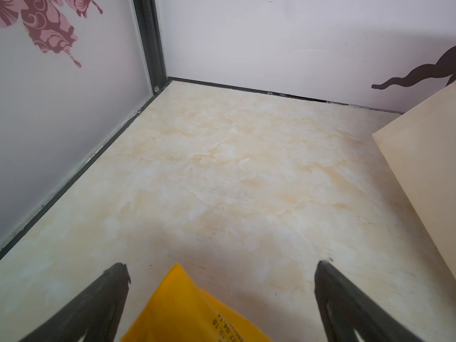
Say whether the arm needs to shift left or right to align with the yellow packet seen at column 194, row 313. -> Going by the photo, left.
